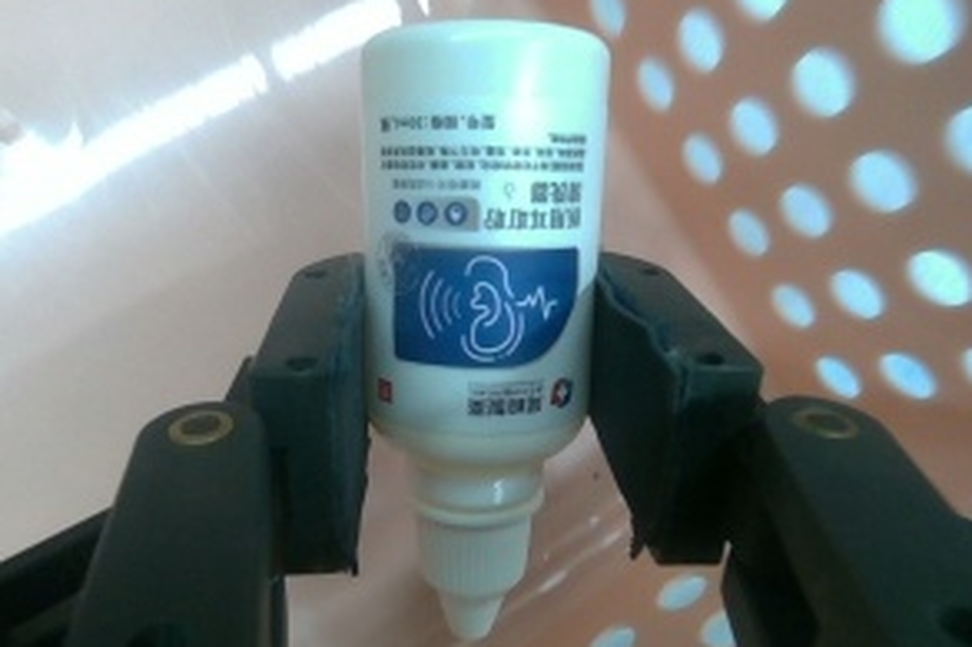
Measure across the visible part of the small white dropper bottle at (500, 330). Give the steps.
Real size ≈ 3.0 cm
Opposite edges: (369, 330), (588, 330)
Size in pixels = 588 − 369 = 219 px
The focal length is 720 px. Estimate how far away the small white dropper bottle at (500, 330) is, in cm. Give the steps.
Depth = focal length × real size ÷ size in pixels = 720 × 3.0 ÷ 219 = 9.9 cm
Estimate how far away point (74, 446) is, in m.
0.134
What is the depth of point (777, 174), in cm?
10.9
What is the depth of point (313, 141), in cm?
13.7
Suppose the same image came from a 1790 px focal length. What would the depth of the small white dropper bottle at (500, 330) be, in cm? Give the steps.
Depth = focal length × real size ÷ size in pixels = 1790 × 3.0 ÷ 219 = 24.5 cm
